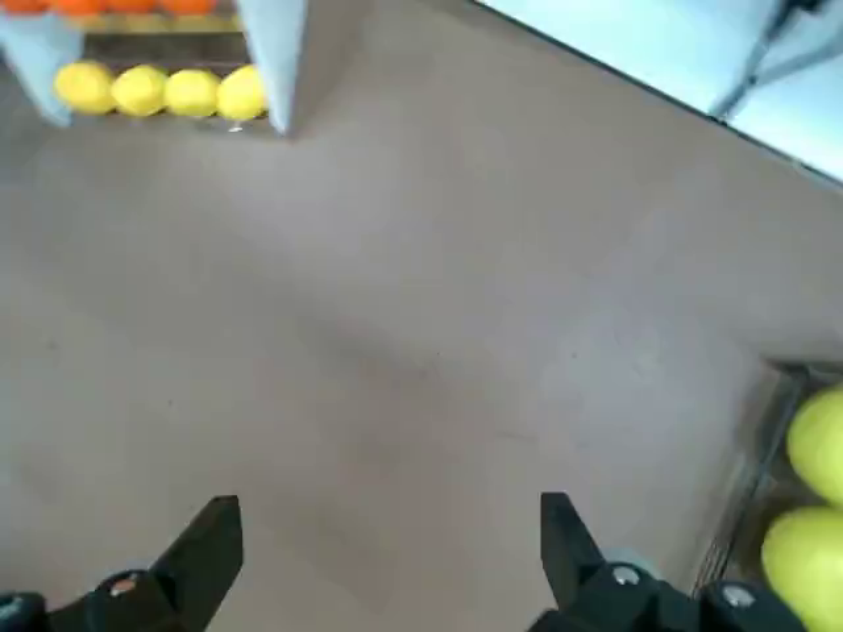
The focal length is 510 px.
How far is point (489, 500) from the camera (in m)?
0.580
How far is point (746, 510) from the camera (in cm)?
52.9
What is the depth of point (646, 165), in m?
0.581
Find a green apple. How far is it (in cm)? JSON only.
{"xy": [814, 437], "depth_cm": 45.3}
